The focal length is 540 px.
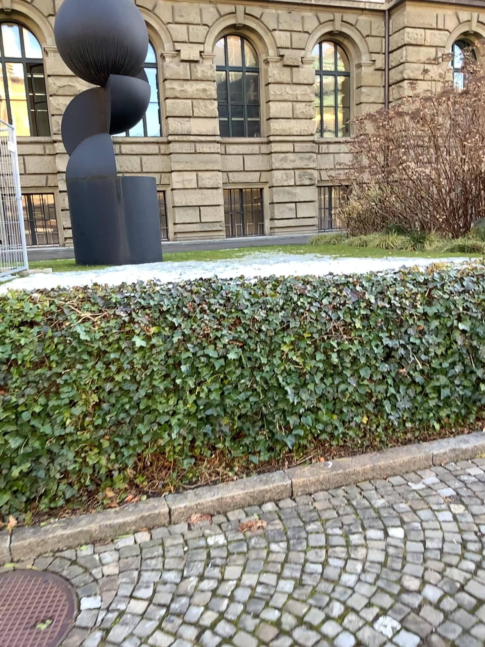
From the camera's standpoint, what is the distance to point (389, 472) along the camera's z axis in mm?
3346

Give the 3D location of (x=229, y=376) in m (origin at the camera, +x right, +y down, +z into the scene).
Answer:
(-0.07, 0.37, 3.25)

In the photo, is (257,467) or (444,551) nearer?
(444,551)

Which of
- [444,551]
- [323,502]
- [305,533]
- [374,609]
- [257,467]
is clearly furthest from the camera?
[257,467]

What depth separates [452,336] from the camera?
3.78 m

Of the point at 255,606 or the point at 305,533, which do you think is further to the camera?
the point at 305,533

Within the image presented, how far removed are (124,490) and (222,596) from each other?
0.98 m

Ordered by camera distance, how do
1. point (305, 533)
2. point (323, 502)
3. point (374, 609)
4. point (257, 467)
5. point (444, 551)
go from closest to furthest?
point (374, 609), point (444, 551), point (305, 533), point (323, 502), point (257, 467)

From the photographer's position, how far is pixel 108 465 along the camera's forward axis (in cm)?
306

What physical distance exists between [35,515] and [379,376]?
2.27m

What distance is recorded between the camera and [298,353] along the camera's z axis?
3404 millimetres

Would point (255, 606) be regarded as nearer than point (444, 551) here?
Yes

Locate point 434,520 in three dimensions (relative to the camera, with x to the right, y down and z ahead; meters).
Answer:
(1.02, 1.08, 2.83)

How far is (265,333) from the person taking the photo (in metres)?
3.34

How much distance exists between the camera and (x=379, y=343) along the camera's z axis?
3.62 m

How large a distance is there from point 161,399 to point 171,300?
0.60 m

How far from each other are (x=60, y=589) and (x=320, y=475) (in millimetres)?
1579

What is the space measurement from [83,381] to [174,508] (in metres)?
0.87

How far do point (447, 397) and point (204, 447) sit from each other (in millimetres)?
1749

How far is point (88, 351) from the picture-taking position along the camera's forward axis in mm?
2971

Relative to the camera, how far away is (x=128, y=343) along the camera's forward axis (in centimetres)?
304

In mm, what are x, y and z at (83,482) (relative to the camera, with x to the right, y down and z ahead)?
(-893, 939, 3025)

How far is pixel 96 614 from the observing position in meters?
2.29
